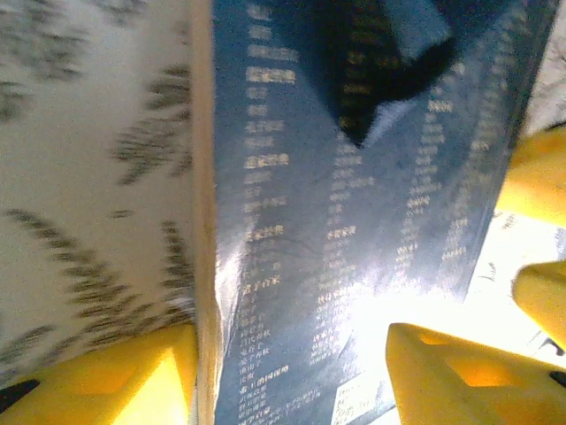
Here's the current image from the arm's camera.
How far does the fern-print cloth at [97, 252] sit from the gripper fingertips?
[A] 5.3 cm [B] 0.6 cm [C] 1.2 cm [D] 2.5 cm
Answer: A
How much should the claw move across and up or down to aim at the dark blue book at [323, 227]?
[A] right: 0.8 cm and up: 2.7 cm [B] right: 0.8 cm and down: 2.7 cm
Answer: A
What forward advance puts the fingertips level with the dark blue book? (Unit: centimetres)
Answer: 1.4 cm
